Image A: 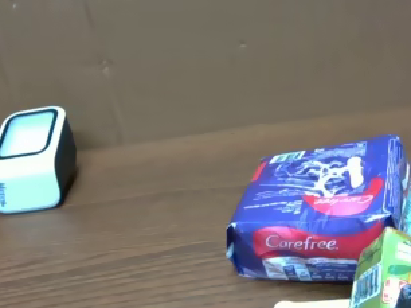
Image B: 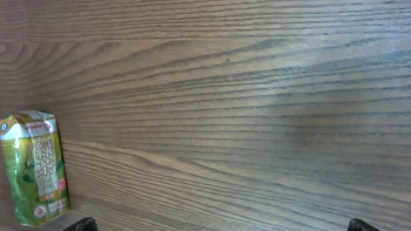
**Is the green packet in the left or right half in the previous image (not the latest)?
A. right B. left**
A

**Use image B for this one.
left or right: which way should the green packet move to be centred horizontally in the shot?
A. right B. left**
A

